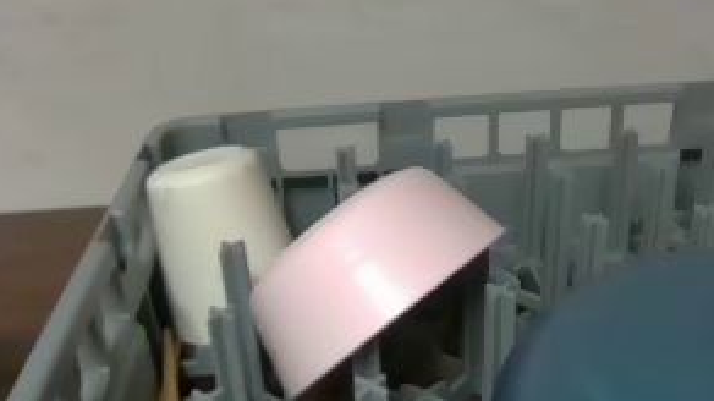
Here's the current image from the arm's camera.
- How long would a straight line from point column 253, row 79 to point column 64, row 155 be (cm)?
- 15.7 centimetres
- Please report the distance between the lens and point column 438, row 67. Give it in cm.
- 59.9 centimetres
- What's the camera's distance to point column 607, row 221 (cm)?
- 47.1 centimetres
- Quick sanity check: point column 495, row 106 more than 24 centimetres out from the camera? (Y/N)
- Y
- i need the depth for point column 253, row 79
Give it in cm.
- 60.1 centimetres
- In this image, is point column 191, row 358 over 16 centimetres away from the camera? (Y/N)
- Y
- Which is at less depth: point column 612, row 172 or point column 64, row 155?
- point column 612, row 172
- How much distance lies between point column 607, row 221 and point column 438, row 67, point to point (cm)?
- 19.1 centimetres
